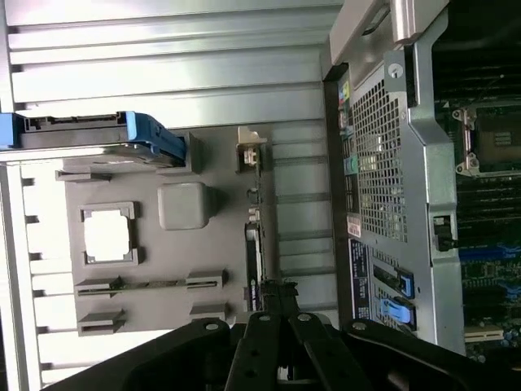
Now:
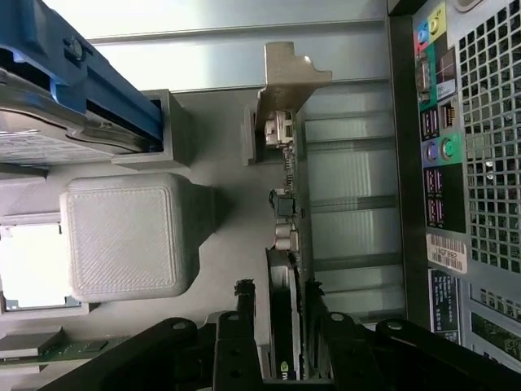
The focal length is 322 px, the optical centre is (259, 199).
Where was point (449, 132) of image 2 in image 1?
[352, 155]
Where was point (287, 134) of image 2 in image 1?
[253, 160]
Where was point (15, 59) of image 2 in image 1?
[145, 142]
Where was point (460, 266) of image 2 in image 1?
[358, 233]
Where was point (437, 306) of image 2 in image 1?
[354, 262]
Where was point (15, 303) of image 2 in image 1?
[93, 258]
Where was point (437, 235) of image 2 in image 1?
[350, 216]
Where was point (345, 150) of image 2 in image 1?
[298, 163]
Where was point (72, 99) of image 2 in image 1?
[156, 150]
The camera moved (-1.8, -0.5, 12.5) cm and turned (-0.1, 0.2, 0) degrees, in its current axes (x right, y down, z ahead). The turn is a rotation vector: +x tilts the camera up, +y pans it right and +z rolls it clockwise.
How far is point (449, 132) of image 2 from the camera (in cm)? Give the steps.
Same point in image 1: (352, 155)
Lens distortion: small
Corrected for the turn = (352, 155) rotated by (0.1, -0.2, 0) degrees = (351, 154)
Disparity in x = 351 − 449 = -98 px
Pixels from centre = 351 − 259 = 92 px
Depth = (focal length × move right − pixels from centre × move ahead) ÷ disparity = (322 × (-1.8) − 92 × 12.5) ÷ (-98) = (-579.6 − 1150) ÷ (-98) = -1729.6 ÷ (-98) = 17.6 cm
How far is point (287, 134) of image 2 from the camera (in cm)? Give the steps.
Same point in image 1: (253, 160)
Lens distortion: small
Corrected for the turn = (253, 160) rotated by (0.1, -0.2, 0) degrees = (252, 159)
Disparity in x = 252 − 287 = -35 px
Pixels from centre = 252 − 259 = -7 px
Depth = (focal length × move right − pixels from centre × move ahead) ÷ disparity = (322 × (-1.8) − (-7) × 12.5) ÷ (-35) = (-579.6 − (-87.5)) ÷ (-35) = -492.1 ÷ (-35) = 14.1 cm
